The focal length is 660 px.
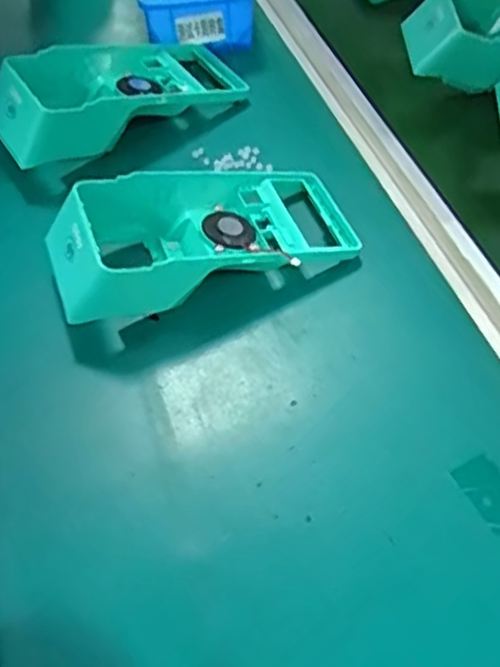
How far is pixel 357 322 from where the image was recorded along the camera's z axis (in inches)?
15.95

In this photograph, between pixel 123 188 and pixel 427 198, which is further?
pixel 427 198

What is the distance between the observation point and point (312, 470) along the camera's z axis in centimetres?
34.9

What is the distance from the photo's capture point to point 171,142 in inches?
20.04

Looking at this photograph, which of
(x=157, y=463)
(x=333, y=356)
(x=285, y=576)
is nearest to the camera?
(x=285, y=576)

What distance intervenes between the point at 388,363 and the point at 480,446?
0.069 m

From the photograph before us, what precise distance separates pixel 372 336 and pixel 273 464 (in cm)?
10.3

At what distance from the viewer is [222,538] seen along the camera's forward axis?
32.9 cm

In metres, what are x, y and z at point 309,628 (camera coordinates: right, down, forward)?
(0.028, 0.138, 0.303)

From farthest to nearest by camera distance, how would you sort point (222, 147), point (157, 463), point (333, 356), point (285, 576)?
point (222, 147) → point (333, 356) → point (157, 463) → point (285, 576)

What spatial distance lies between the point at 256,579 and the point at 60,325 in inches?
7.34

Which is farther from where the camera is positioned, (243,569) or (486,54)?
(486,54)

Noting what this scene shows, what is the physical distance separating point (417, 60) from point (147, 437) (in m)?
0.376

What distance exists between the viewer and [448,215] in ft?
1.509

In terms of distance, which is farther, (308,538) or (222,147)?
(222,147)

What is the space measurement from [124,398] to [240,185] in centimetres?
16.6

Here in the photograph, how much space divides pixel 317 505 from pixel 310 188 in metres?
0.224

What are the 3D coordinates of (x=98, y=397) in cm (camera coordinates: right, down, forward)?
(-8.7, 3.7, 37.5)

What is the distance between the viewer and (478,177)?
19.02 inches

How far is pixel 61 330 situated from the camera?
1.285 feet

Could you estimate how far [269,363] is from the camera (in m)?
0.386

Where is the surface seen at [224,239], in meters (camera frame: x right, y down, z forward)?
(-0.016, -0.058, 0.411)

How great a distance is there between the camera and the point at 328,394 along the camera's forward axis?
1.234ft
